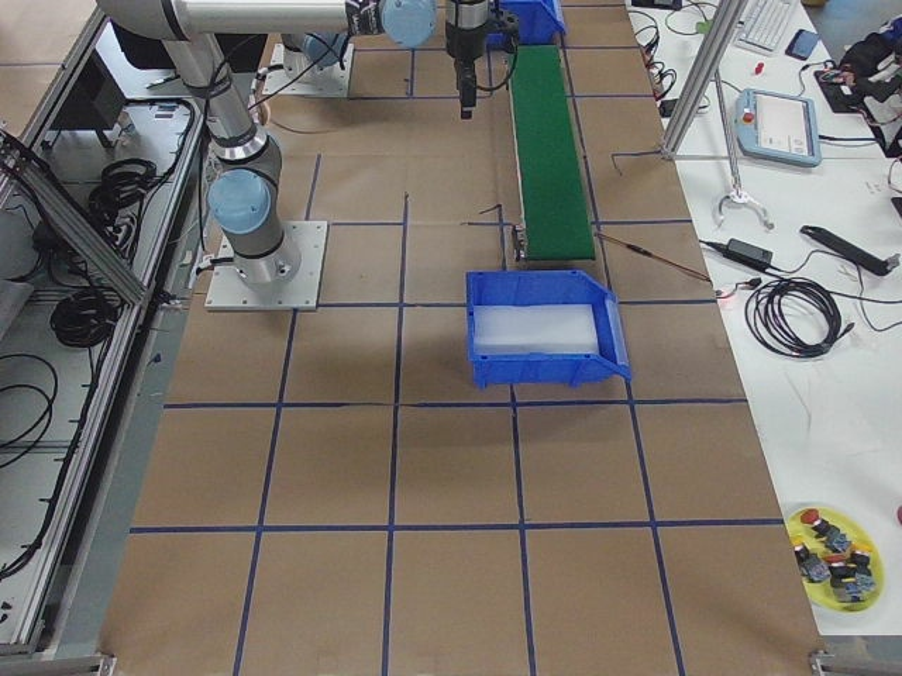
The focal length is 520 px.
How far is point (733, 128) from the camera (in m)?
1.514
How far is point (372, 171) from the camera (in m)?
1.392
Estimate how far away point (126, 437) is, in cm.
187.0
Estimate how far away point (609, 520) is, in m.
0.946
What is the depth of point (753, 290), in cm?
127.4
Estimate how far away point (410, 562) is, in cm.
91.8
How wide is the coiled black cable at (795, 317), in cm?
21.1
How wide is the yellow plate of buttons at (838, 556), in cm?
17.8
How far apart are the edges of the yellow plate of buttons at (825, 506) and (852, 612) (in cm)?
18.1
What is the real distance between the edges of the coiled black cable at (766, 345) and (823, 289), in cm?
22.2
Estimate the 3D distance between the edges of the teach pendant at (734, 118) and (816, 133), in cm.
23.0
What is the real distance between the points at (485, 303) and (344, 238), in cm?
40.2
